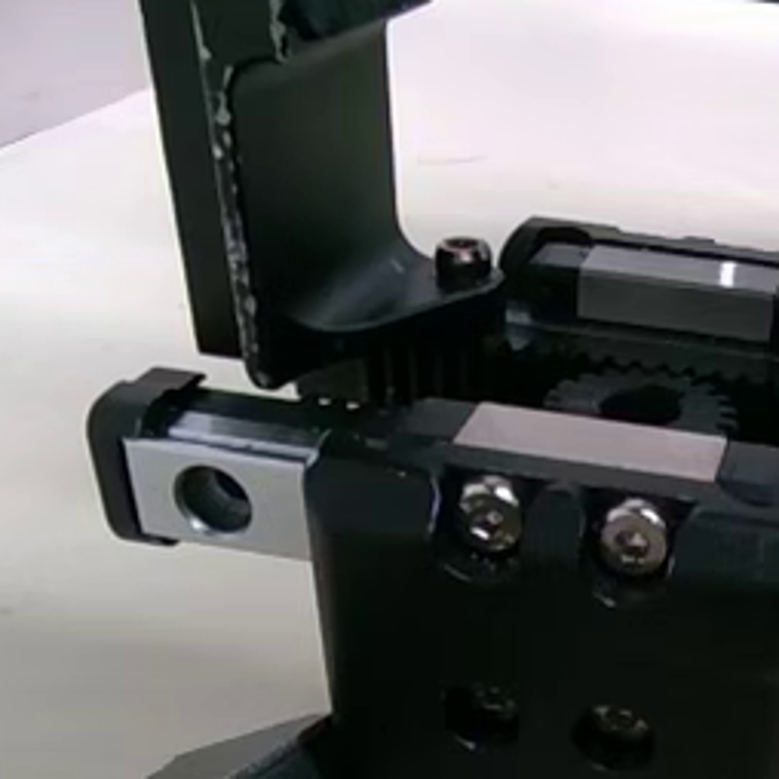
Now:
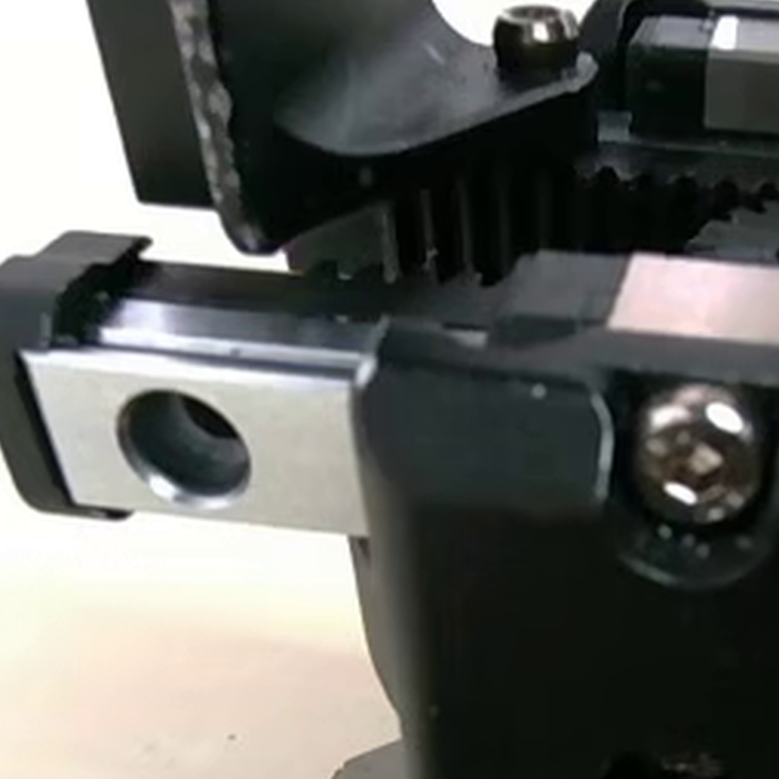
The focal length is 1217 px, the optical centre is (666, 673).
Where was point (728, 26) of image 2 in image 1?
[598, 252]
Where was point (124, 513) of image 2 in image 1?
[172, 541]
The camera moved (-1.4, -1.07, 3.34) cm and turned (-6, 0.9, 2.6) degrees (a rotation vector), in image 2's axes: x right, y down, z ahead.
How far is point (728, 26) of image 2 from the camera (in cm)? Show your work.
Same point in image 1: (598, 252)
Lens distortion: small
Without the rotation = (598, 252) rotated by (6, -0.9, -2.6) degrees = (553, 107)
Parallax in x = 553 - 728 = -175 px
Pixels from centre = 553 - 666 = -113 px
Depth = (focal length × move right - pixels from centre × move ahead) / parallax = (1217 × (-1.4) - (-113) × 3.34) / (-175) = (-1703.8 - (-377.42)) / (-175) = -1326.38 / (-175) = 7.6 cm
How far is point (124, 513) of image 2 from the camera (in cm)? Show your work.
Same point in image 1: (172, 541)
Lens distortion: small
Without the rotation = (172, 541) rotated by (6, -0.9, -2.6) degrees = (133, 433)
Parallax in y = 433 - 513 = -80 px
Pixels from centre = 433 - 673 = -240 px
Depth = (focal length × move down - pixels from centre × move ahead) / parallax = (1217 × (-1.07) - (-240) × 3.34) / (-80) = (-1302.19 - (-801.6)) / (-80) = -500.59 / (-80) = 6.3 cm
